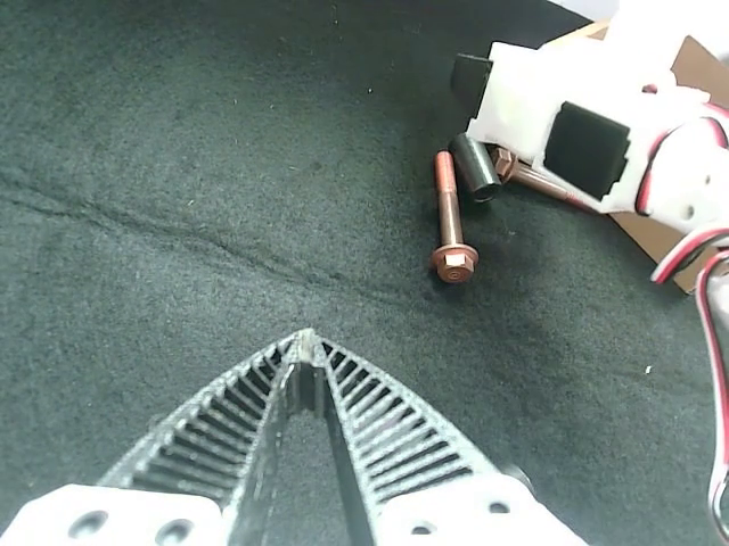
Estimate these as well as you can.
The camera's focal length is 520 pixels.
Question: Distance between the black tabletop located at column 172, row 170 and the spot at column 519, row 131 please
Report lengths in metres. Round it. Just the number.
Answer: 0.14

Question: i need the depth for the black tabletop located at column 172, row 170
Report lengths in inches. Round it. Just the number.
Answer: 8

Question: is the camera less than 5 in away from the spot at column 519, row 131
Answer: no

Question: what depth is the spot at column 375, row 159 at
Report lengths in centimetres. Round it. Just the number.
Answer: 25

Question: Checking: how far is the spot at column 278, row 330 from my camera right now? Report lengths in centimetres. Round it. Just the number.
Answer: 20

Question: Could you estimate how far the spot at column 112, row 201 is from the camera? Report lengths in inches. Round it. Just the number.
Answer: 8

